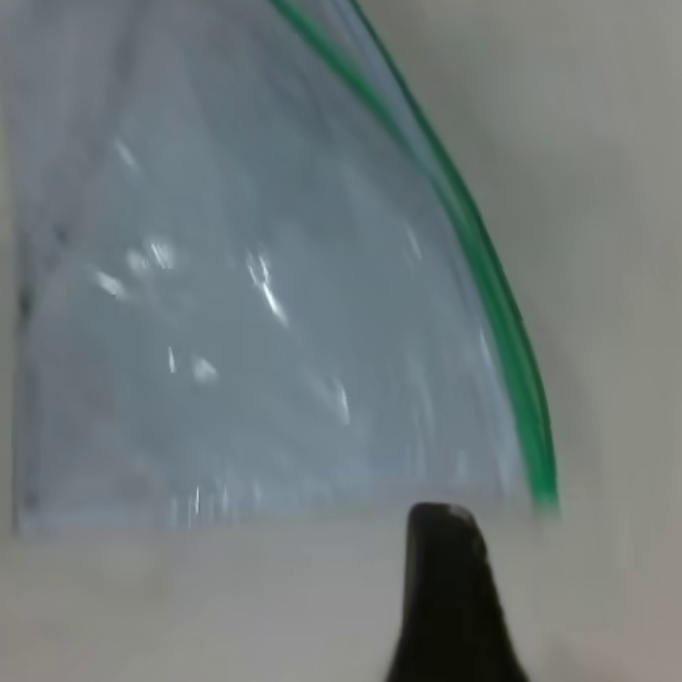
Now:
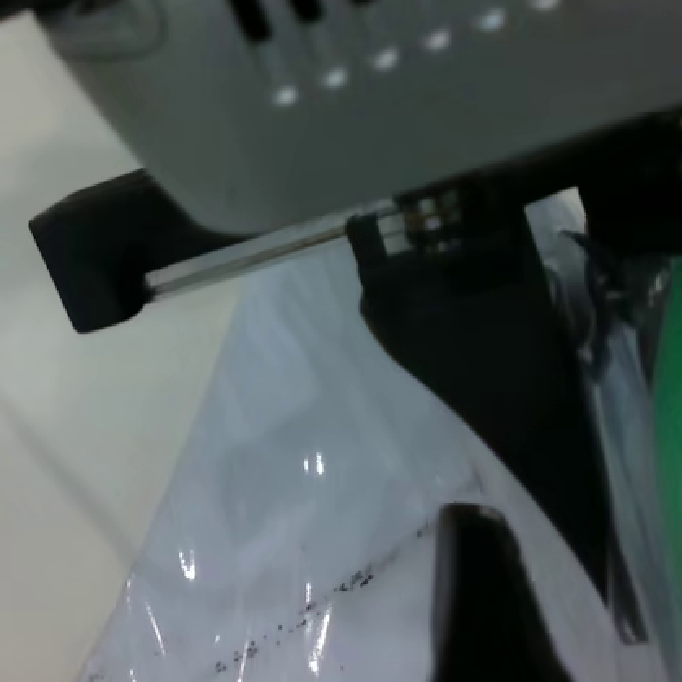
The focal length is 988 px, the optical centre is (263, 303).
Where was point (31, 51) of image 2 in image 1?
out of view
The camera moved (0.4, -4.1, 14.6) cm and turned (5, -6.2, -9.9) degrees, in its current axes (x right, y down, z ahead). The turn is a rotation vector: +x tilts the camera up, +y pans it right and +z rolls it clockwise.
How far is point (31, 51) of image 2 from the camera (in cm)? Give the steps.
Same point in image 1: out of view, so can't triangulate
Estimated depth ≈ 41.0 cm
